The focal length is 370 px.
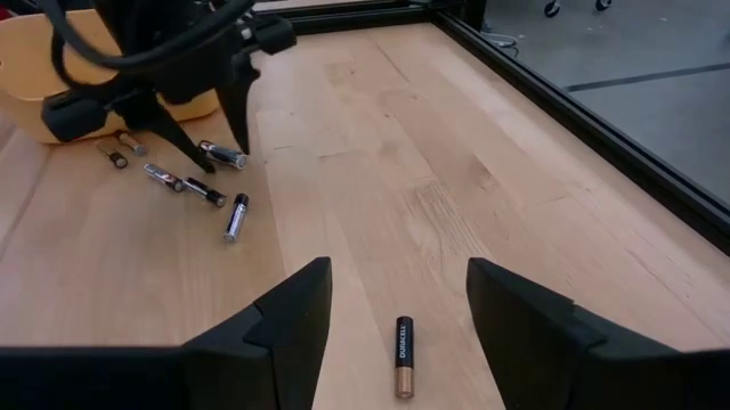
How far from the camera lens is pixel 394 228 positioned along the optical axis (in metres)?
0.283

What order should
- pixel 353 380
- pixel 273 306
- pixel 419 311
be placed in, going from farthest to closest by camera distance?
pixel 419 311, pixel 353 380, pixel 273 306

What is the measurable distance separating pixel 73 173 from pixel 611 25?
4029mm

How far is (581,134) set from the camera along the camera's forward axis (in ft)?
1.227

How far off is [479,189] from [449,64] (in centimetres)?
25.7

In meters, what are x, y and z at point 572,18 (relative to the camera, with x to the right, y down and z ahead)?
(1.853, -1.707, 3.314)

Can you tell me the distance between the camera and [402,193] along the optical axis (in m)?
0.312

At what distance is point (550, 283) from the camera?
0.808ft

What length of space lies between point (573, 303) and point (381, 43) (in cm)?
54.4

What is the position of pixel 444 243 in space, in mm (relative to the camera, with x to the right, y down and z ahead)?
(57, 27, 272)

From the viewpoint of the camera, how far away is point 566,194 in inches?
12.34

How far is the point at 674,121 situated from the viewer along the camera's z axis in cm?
201.1

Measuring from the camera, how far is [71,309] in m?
0.231

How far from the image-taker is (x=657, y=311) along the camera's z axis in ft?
0.753

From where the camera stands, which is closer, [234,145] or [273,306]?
[273,306]

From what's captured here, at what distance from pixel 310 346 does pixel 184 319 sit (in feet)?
0.596
